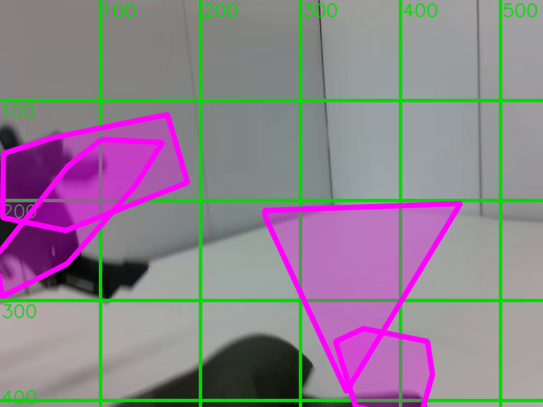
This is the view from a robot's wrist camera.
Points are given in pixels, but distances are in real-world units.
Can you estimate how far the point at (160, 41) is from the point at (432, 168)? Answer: Straight-line distance, the point at (432, 168) to the point at (160, 41): 0.654 meters.
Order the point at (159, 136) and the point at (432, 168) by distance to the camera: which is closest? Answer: Weighing the point at (159, 136) against the point at (432, 168) for camera distance, the nearer is the point at (159, 136).
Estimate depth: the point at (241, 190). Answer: In camera coordinates, the point at (241, 190) has a depth of 1.185 meters.
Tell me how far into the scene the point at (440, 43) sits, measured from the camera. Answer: The camera sees the point at (440, 43) at a depth of 1.117 meters.
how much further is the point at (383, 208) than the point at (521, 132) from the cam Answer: Relative to the camera, the point at (383, 208) is deeper than the point at (521, 132) by 0.263 meters.
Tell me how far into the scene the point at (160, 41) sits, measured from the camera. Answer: The estimated depth of the point at (160, 41) from the camera is 0.999 meters.
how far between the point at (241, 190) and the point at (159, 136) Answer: The real-world distance between the point at (241, 190) and the point at (159, 136) is approximately 0.247 meters.
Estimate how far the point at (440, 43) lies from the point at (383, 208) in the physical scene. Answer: The vector from the point at (383, 208) to the point at (440, 43) has a length of 0.411 meters.
